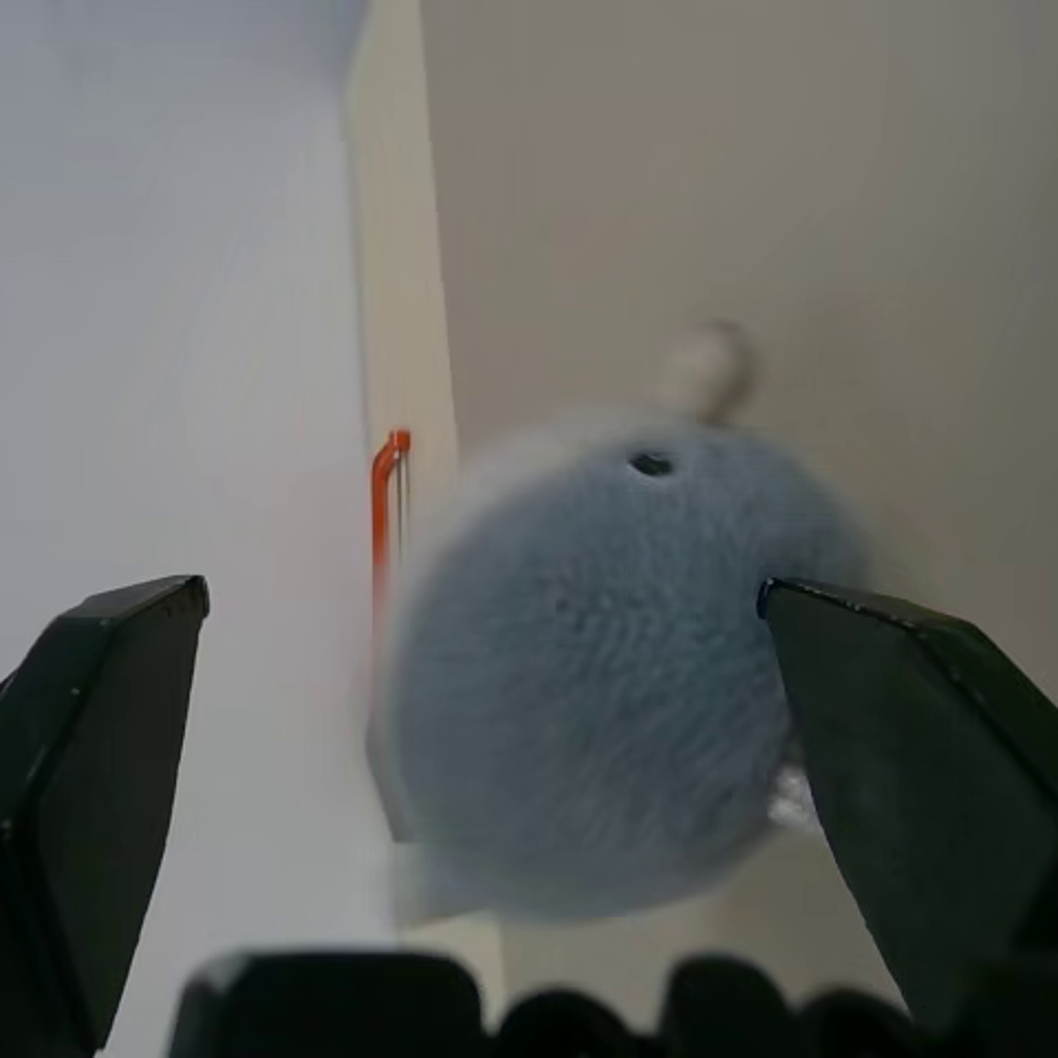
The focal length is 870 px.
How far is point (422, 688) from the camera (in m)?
0.107
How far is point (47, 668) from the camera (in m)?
0.072
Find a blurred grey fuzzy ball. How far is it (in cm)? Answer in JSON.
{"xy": [613, 662], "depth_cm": 10.4}
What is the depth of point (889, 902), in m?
0.079
